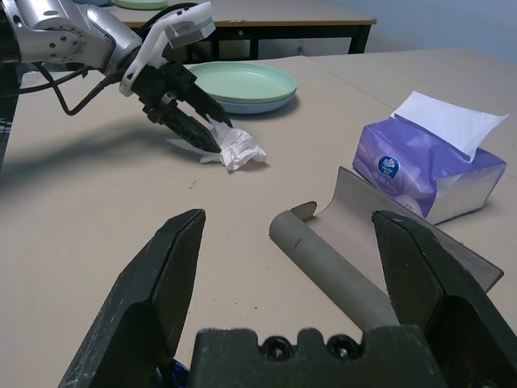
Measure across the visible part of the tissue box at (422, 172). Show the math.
Physical size ≈ 14.4 cm
Edges: (358, 147), (486, 197)
Size in the image = √((486 - 358)² + (197 - 147)²) = 137 px
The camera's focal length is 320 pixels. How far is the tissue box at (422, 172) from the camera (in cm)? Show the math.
Depth = focal length × physical size / size in the image = 320 × 14.4 / 137 = 33.6 cm
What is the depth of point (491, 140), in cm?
49.5
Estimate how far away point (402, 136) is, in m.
0.341
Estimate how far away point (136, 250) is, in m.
0.260
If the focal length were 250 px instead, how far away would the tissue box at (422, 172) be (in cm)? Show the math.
Depth = focal length × physical size / size in the image = 250 × 14.4 / 137 = 26.3 cm
